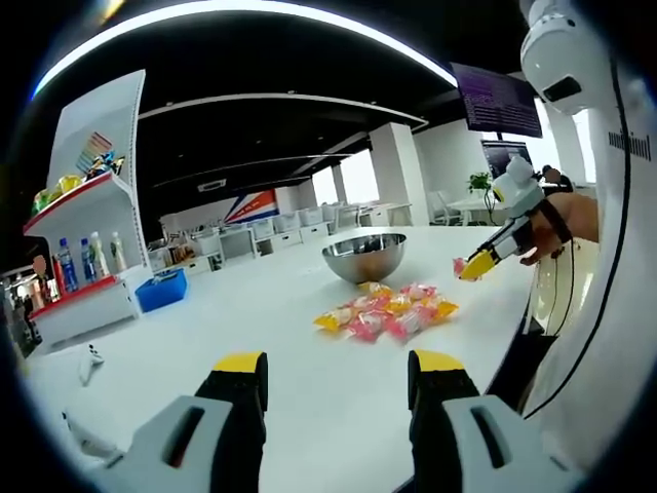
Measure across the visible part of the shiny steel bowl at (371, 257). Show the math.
Physical size ≈ 16.0 cm
Opposite edges: (327, 263), (403, 254)
Size in the image = √((403 - 327)² + (263 - 254)²) = 77 px
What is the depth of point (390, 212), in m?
3.726
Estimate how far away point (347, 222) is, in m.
3.114
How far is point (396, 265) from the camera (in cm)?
46.1
